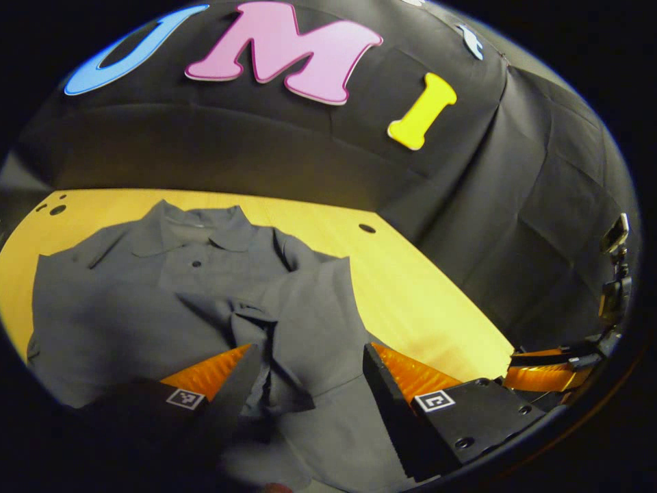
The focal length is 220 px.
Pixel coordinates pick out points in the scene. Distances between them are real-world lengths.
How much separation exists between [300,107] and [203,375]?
0.526 metres

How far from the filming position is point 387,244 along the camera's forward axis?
0.574 m

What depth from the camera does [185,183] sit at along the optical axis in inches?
17.30

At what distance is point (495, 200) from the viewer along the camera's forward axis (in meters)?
0.525

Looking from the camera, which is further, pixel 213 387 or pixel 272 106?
pixel 272 106

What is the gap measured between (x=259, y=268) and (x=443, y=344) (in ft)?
1.173

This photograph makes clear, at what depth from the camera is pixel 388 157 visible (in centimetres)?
57.2

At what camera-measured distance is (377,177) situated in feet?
2.055

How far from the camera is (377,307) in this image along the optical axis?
13.89 inches

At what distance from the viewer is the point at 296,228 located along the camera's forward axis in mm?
485

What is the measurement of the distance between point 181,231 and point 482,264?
0.863 meters

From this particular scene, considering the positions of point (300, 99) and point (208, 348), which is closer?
point (208, 348)

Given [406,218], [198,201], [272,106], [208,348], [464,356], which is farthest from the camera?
[406,218]

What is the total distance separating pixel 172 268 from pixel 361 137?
52.3cm

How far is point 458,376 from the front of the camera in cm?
26.1

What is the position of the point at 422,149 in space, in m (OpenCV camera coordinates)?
(0.298, -0.342, 0.579)

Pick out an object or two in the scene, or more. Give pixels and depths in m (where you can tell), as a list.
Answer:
- wooden table (423, 295): 0.433 m
- grey shirt (177, 301)

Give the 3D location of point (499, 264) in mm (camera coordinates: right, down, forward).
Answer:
(627, 69, 616)
